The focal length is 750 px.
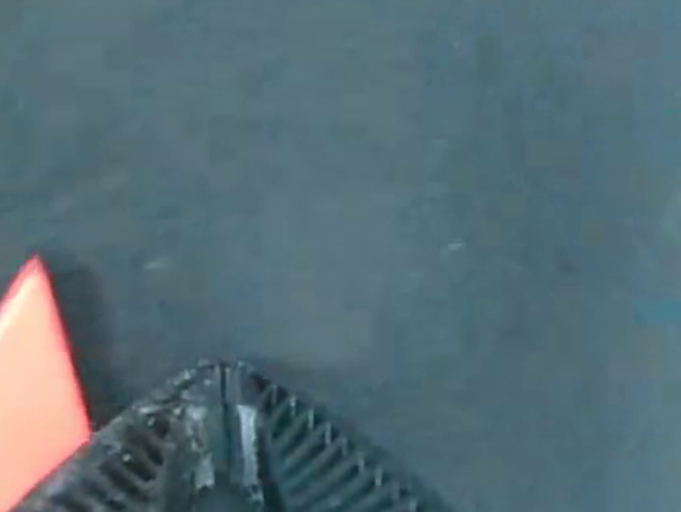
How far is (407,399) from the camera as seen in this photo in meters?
0.143

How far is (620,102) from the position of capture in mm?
147

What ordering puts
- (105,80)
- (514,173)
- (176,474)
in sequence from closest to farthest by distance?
(176,474)
(105,80)
(514,173)

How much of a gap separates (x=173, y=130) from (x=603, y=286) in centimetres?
8.7

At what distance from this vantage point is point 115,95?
0.122m

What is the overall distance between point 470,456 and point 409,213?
49 millimetres

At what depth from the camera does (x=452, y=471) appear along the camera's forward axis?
148 millimetres

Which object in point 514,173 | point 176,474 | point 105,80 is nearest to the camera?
point 176,474

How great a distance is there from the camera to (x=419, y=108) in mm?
136

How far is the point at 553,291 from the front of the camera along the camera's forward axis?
14.9cm

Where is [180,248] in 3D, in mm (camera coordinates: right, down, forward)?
(-28, -1, 129)

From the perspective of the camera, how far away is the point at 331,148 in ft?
0.436

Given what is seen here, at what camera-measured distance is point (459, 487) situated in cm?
14.8

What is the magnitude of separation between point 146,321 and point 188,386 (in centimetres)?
1.9

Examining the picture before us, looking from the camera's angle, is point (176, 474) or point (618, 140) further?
point (618, 140)

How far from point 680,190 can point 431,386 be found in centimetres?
6.1

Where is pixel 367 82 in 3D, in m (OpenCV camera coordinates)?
(0.005, -0.030, 0.133)

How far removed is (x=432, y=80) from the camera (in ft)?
0.448

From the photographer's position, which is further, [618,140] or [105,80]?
[618,140]

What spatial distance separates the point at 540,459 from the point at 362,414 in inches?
1.52

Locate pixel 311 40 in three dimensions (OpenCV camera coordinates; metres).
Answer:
(-0.005, -0.036, 0.130)

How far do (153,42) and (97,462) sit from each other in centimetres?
6.7
